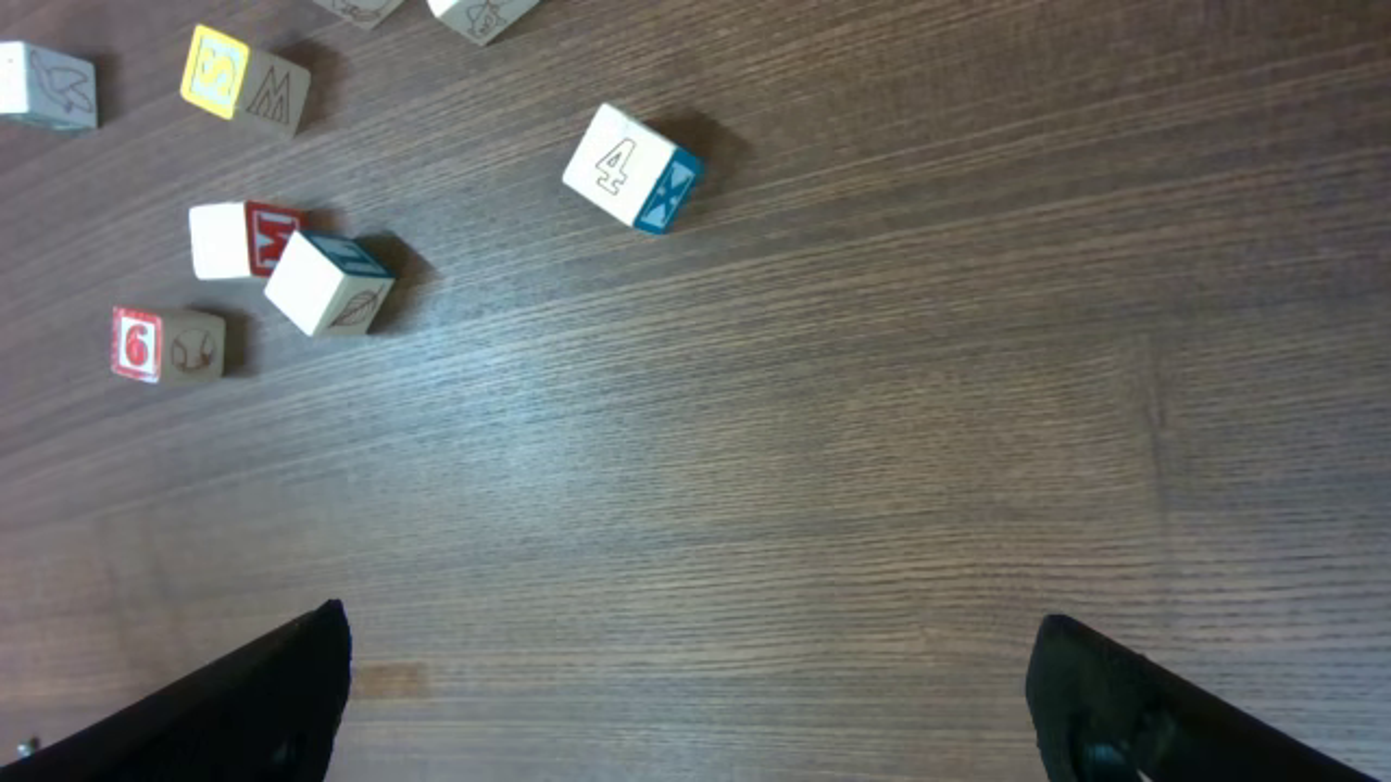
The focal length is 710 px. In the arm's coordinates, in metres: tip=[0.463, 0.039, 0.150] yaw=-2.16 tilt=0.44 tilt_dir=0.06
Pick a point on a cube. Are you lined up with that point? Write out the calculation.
Cube: at (631, 172)
Where the gripper would land: (816, 452)
Error right in the image: about -0.058 m
Error up in the image: about 0.094 m
Image right, in the arm's axes = (cos(yaw), sin(yaw)) = (cos(-2.16), sin(-2.16)) = (-0.556, -0.831)
Image up, in the arm's axes = (-sin(yaw), cos(yaw)) = (0.831, -0.556)
Move = error right * image right + error up * image up = -0.058 * (-0.556, -0.831) + 0.094 * (0.831, -0.556) = (0.110, -0.004) m
Goal = tip + move = (0.463, 0.039) + (0.110, -0.004) = (0.573, 0.035) m
Length of the move = sqrt(0.110^2 + (-0.004)^2) = 0.110 m
Lined up (within 0.02 m)? 0.110 >= 0.02, so no
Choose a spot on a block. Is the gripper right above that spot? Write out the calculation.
Block: at (331, 283)
Where the gripper would land: (816, 452)
Error right in the image: about -0.181 m
Error up in the image: about 0.061 m
Image right, in the arm's axes = (cos(yaw), sin(yaw)) = (cos(-2.16), sin(-2.16)) = (-0.556, -0.831)
Image up, in the arm's axes = (-sin(yaw), cos(yaw)) = (0.831, -0.556)
Move = error right * image right + error up * image up = -0.181 * (-0.556, -0.831) + 0.061 * (0.831, -0.556) = (0.151, 0.116) m
Goal = tip + move = (0.463, 0.039) + (0.151, 0.116) = (0.614, 0.155) m
Length of the move = sqrt(0.151^2 + 0.116^2) = 0.190 m
Lined up (within 0.02 m)? 0.190 >= 0.02, so no
